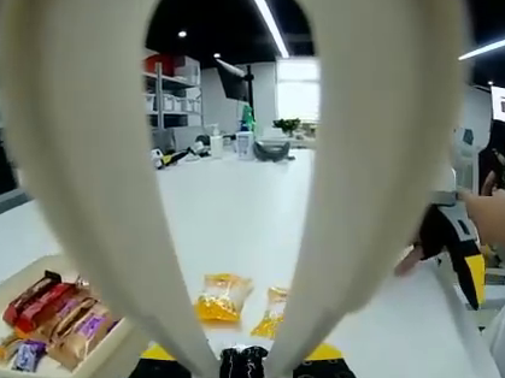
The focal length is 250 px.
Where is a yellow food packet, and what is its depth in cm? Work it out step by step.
Pixel: (219, 302)
Endpoints: (203, 292), (241, 306)
Apparent size = sqrt((241 - 203)^2 + (306 - 292)^2) = 40 px
Actual size ≈ 3.7 cm
Depth = focal length * actual size / apparent size = 250 * 3.7 / 40 = 23.1 cm
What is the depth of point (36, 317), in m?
0.173
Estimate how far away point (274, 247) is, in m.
0.347
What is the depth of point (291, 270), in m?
0.290
